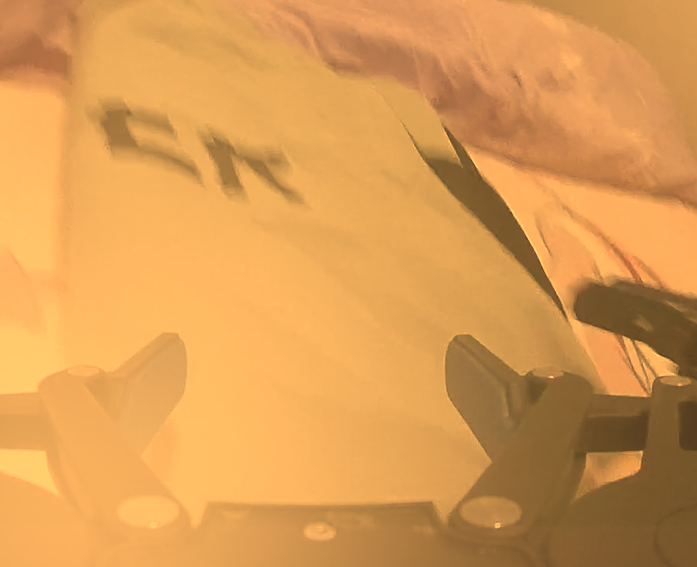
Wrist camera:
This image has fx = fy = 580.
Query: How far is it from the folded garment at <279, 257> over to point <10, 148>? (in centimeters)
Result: I get 19.6 cm.
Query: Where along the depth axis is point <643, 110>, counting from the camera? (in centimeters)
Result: 83.9 cm.
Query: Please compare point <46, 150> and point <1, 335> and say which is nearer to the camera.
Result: That's point <1, 335>.
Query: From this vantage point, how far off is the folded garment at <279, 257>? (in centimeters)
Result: Maybe 26.1 cm.
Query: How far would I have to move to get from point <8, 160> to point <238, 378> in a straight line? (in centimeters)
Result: 21.6 cm or so.
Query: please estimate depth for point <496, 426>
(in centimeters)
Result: It's roughly 10.7 cm from the lens.
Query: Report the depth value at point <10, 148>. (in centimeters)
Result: 30.8 cm, roughly.
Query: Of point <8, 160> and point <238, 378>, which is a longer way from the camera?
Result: Point <8, 160>, by depth.
